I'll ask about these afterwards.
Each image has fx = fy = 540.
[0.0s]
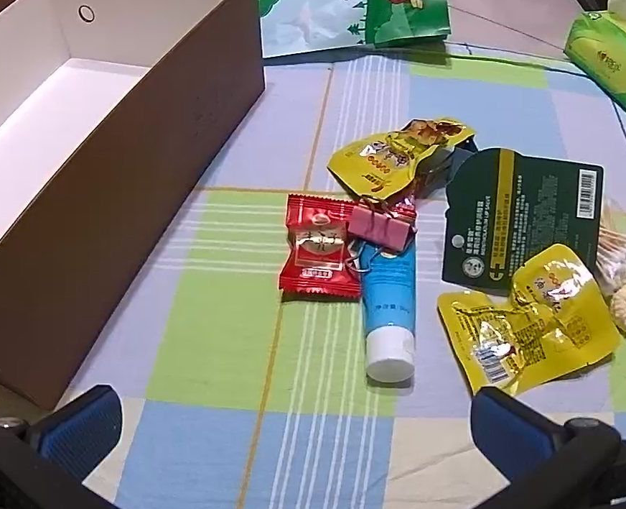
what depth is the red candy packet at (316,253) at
34.4 cm
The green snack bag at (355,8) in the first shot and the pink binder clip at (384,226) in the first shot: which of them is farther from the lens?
the green snack bag
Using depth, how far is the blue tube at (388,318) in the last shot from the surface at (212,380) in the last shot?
11.1 cm
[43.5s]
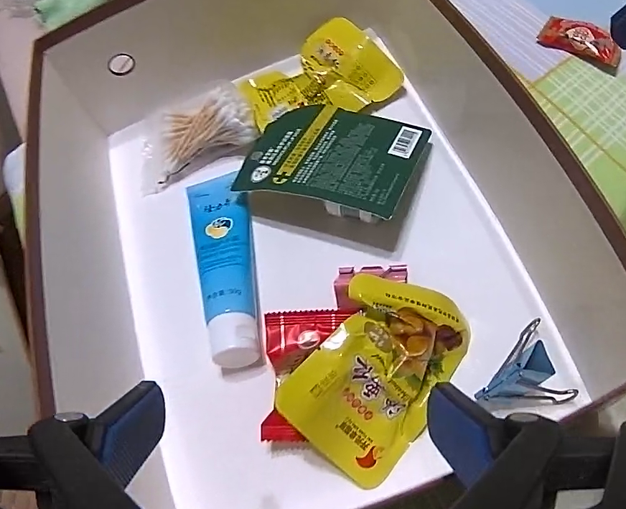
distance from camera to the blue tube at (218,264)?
31.9 cm
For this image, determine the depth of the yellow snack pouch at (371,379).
25.8 cm
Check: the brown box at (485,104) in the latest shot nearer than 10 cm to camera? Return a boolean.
false
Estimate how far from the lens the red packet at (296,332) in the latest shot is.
29.7 cm
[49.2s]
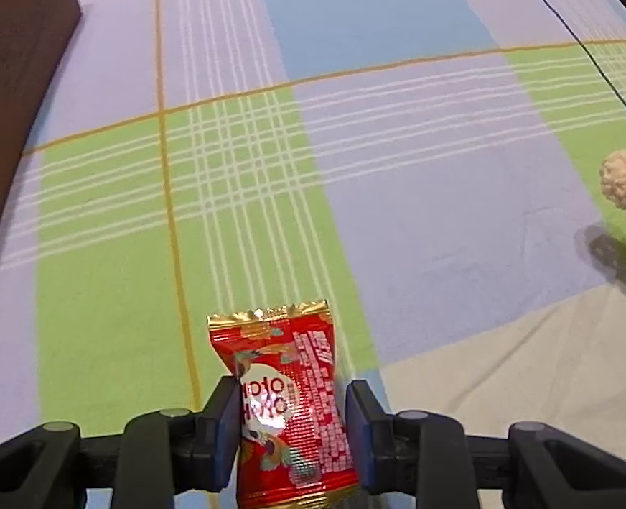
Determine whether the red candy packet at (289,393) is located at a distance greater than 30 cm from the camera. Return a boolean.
false
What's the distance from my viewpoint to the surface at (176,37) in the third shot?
32.3 cm
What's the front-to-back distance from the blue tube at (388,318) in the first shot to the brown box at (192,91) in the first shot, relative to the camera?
4.7 cm
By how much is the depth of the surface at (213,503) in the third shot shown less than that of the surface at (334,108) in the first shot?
27.5 cm
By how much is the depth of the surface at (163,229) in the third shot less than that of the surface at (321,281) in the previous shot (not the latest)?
7.5 cm
